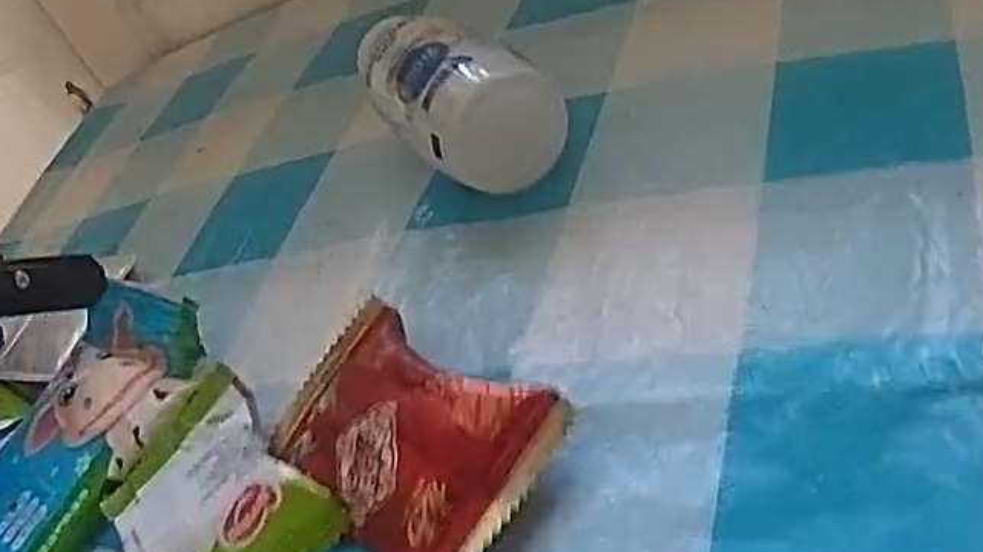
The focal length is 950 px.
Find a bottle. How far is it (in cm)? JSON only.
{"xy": [465, 100], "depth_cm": 25.0}
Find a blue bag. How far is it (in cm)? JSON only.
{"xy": [60, 448], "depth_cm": 26.3}
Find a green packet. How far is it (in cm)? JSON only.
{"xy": [227, 526], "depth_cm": 20.4}
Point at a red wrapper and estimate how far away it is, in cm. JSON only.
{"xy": [430, 474], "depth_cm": 19.6}
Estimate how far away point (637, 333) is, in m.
0.224
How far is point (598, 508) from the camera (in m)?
0.196
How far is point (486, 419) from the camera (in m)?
0.198
